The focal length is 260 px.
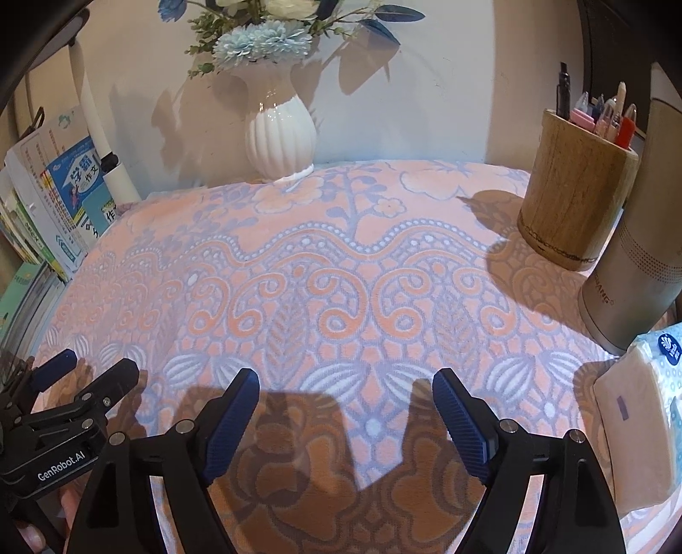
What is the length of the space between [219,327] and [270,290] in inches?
1.76

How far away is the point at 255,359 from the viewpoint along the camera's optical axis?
0.145m

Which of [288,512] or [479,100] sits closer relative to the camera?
[288,512]

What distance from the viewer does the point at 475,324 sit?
143 mm

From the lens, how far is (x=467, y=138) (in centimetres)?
29.8

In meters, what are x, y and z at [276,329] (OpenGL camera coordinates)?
(-0.041, -0.017, -0.158)

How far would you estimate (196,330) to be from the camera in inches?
6.48

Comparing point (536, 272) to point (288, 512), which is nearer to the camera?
point (288, 512)

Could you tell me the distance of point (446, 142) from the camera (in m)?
0.310

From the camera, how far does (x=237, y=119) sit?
296mm

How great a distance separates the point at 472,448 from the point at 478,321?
0.092 meters

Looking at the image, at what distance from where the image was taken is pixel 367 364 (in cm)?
13.7

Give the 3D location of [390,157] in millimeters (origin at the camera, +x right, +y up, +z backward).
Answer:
(69, 211, -340)

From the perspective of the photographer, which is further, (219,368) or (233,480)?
(219,368)

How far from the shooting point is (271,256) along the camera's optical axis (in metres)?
0.204

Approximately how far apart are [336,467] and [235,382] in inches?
2.35

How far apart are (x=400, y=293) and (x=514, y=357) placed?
0.082 meters

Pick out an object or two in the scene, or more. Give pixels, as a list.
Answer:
- grey cylinder (640, 238)
- wooden pen holder (575, 191)
- tissue pack (648, 409)
